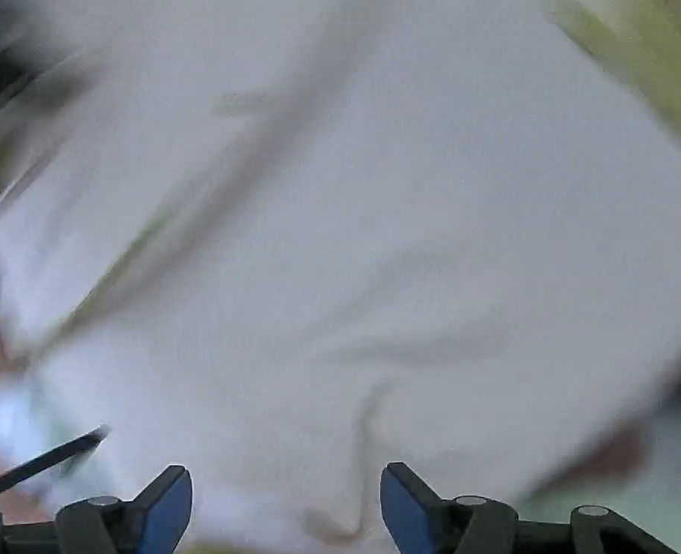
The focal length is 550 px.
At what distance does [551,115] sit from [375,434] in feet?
0.55

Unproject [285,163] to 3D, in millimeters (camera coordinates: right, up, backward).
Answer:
(-27, 59, -285)

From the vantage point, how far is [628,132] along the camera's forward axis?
8.92 inches

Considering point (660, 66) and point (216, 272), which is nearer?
point (660, 66)

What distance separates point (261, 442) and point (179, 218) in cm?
13.0

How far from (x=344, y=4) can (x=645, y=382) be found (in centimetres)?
24.1

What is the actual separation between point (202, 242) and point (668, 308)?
0.750 feet

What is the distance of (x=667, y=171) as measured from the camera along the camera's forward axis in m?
0.22

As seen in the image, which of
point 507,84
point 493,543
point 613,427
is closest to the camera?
point 493,543

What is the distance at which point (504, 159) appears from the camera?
244mm

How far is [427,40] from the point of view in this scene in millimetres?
266

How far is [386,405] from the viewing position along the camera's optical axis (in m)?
0.24

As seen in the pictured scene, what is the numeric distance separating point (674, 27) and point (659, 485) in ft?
0.69

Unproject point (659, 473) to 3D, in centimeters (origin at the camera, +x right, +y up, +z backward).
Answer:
(13.6, -7.6, -19.8)

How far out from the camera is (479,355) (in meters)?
0.23

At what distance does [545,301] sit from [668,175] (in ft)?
0.27

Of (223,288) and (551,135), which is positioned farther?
(223,288)

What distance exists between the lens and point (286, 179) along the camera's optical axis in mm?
283

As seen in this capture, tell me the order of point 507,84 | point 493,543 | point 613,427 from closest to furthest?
point 493,543 → point 613,427 → point 507,84

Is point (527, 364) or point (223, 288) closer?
point (527, 364)

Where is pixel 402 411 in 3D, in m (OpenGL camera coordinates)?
(0.028, -0.058, -0.242)

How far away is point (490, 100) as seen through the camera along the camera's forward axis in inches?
9.86

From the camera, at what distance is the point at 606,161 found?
227 millimetres
